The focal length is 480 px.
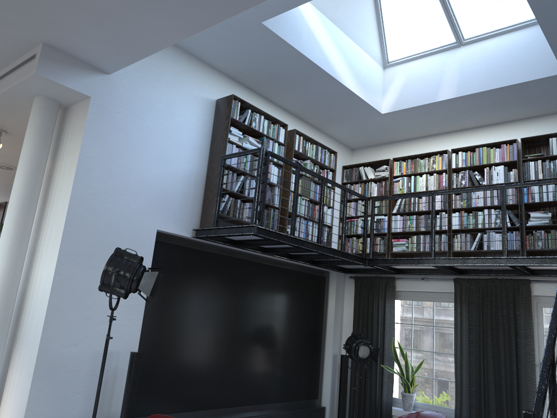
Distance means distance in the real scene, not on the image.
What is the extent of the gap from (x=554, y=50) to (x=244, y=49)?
10.6 feet

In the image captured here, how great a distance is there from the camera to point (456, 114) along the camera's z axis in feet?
21.5

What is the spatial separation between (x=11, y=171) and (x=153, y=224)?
13.4 ft

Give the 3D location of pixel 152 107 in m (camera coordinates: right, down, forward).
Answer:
(-1.35, -0.88, 5.15)

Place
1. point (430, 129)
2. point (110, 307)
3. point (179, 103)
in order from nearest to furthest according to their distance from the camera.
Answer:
point (110, 307) < point (179, 103) < point (430, 129)

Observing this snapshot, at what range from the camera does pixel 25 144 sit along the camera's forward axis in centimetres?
460

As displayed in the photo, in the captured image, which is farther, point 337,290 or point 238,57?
point 337,290

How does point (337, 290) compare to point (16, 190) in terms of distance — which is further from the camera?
point (337, 290)

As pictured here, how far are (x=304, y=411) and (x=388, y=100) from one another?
4.45 metres

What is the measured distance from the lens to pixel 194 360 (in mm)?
5388

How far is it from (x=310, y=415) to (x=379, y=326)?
1.56m

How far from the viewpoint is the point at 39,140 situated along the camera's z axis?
15.2ft

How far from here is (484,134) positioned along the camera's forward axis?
22.3 ft

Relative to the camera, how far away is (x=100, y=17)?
3.85 metres

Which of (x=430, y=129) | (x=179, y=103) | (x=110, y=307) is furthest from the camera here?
(x=430, y=129)

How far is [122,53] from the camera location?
4383mm

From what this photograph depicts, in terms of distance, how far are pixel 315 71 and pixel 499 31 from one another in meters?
2.31

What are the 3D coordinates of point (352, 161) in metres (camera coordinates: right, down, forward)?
(1.26, -0.48, 8.16)

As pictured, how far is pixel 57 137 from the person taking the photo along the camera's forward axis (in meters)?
4.90

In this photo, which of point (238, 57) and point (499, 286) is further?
point (499, 286)

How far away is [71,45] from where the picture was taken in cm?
433

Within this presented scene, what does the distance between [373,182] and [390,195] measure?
0.39 m

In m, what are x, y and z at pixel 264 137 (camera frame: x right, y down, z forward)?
(-0.18, -0.66, 6.07)
